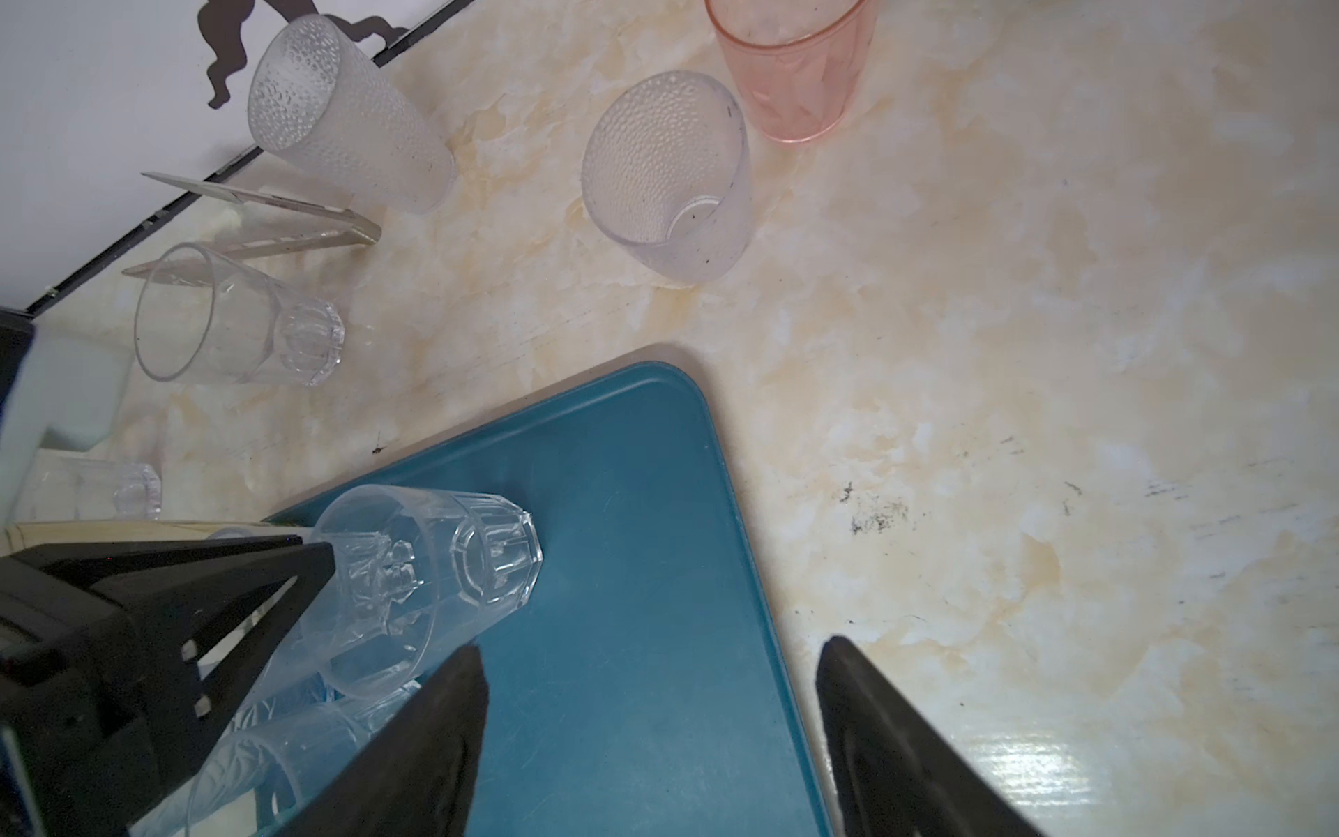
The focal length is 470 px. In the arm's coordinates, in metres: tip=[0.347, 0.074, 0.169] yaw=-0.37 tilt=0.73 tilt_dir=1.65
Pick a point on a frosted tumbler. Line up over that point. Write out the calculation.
Frosted tumbler: pixel (332, 117)
Going straight down, the gripper lands at: (767, 568)
Offset right in the picture ≈ -0.208 m
Offset up in the picture ≈ 0.219 m
Picture right, in the arm's axes = (cos(yaw), sin(yaw)) = (cos(-0.37), sin(-0.37)) = (0.932, -0.362)
Picture up, in the arm's axes = (-sin(yaw), cos(yaw)) = (0.362, 0.932)
Move = offset right × picture right + offset up × picture up = -0.208 × (0.932, -0.362) + 0.219 × (0.362, 0.932) = (-0.115, 0.279) m
Goal = tip + move = (0.347, 0.074) + (-0.115, 0.279) = (0.232, 0.353) m
Length of the move = √((-0.115)² + 0.279²) = 0.302 m
Lined up to begin with (within 0.02 m)? 0.302 ≥ 0.02, so no
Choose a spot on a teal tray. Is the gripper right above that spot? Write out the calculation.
Teal tray: pixel (644, 734)
Going straight down, the gripper lands at: (767, 568)
Offset right in the picture ≈ -0.067 m
Offset up in the picture ≈ -0.083 m
Picture right, in the arm's axes = (cos(yaw), sin(yaw)) = (cos(-0.37), sin(-0.37)) = (0.932, -0.362)
Picture up, in the arm's axes = (-sin(yaw), cos(yaw)) = (0.362, 0.932)
Move = offset right × picture right + offset up × picture up = -0.067 × (0.932, -0.362) + (-0.083) × (0.362, 0.932) = (-0.092, -0.053) m
Goal = tip + move = (0.347, 0.074) + (-0.092, -0.053) = (0.255, 0.021) m
Length of the move = √((-0.092)² + (-0.053)²) = 0.106 m
Lined up (within 0.02 m)? 0.106 ≥ 0.02, so no
